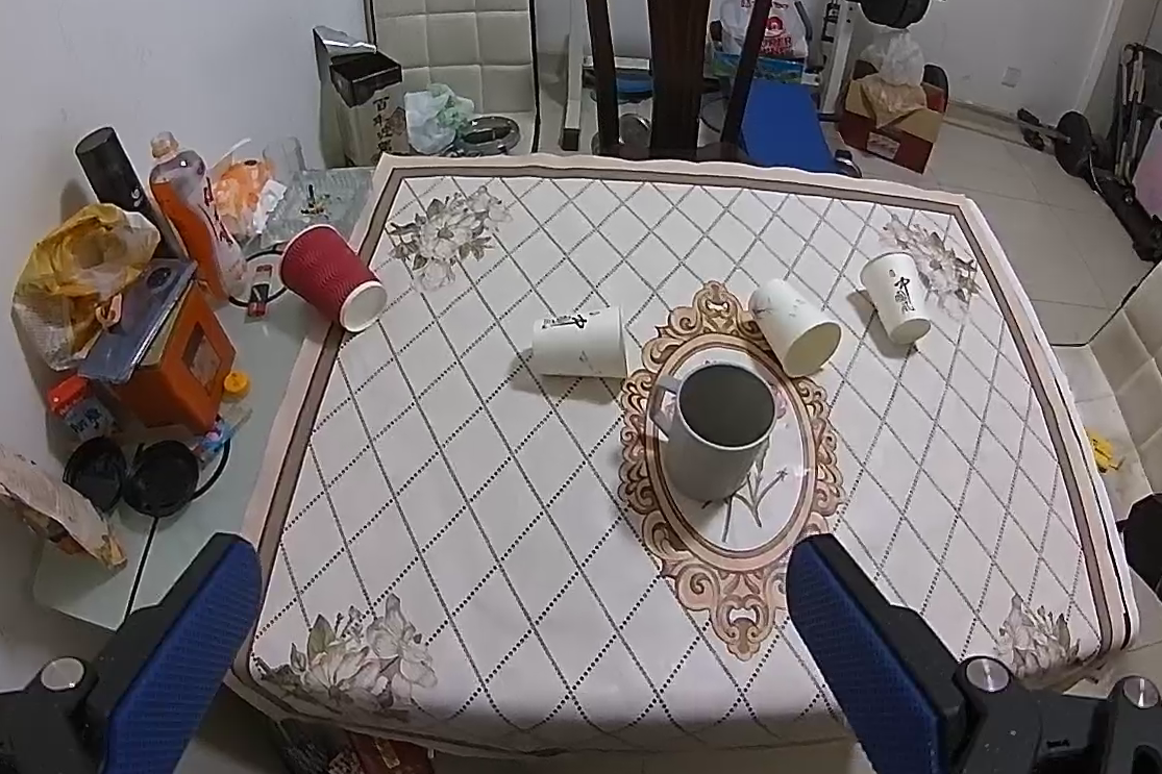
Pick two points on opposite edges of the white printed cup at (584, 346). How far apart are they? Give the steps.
True span ≈ 8.9 cm
Endpoints: (531, 352), (626, 342)
Span in the image = sqrt((626 - 531)^2 + (352 - 342)^2) = 96 px
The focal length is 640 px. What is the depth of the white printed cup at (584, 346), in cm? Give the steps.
Distance = focal length * true span / span in the image = 640 * 8.9 / 96 = 59.3 cm
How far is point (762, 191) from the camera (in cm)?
80.4
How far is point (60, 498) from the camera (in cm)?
45.7
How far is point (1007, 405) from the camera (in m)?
0.566
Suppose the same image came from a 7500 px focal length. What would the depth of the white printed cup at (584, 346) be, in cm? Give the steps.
Distance = focal length * true span / span in the image = 7500 * 8.9 / 96 = 695.3 cm
